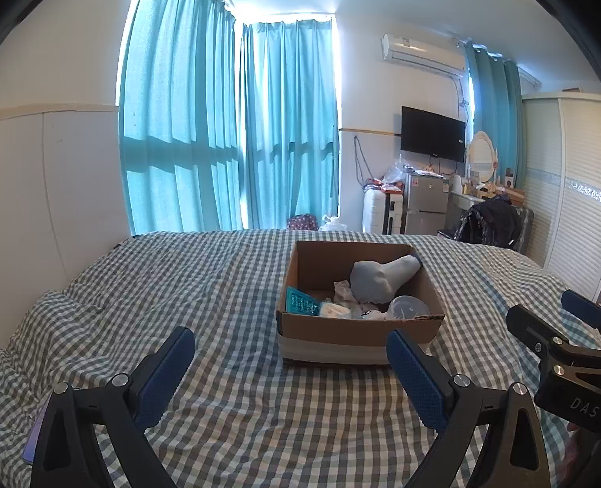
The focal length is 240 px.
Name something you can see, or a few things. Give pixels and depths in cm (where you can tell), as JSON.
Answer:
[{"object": "clear round lid", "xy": [407, 307]}, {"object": "TV", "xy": [433, 134], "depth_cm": 189.5}, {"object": "grey-and-white checked bedspread", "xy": [221, 291], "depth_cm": 45.3}, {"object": "teal blister pack", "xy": [301, 305], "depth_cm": 34.1}, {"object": "open cardboard box", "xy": [354, 338], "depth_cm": 27.7}, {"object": "grey hair dryer", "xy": [378, 277], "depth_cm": 36.6}]

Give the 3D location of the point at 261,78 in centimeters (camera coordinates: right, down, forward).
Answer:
(-36.2, -166.2, 197.8)

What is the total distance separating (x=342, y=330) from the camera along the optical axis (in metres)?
0.273

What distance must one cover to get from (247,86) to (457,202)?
2294mm

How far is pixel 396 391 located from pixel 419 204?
1.869 m

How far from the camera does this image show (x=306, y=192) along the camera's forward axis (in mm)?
2432

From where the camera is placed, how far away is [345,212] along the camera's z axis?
232.0 centimetres

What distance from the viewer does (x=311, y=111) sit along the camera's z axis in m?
2.103

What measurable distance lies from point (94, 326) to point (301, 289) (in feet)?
1.456

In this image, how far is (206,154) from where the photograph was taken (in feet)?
4.587

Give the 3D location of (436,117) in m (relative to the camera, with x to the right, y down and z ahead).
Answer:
(1.315, -1.235, 1.826)

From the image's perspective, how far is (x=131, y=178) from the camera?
806mm

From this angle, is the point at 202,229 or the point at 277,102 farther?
the point at 277,102

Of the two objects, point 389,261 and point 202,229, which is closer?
point 389,261

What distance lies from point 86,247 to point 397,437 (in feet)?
2.778

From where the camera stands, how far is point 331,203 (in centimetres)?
240.9

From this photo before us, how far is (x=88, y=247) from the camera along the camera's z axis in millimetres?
520

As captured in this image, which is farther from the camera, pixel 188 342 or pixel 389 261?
pixel 389 261
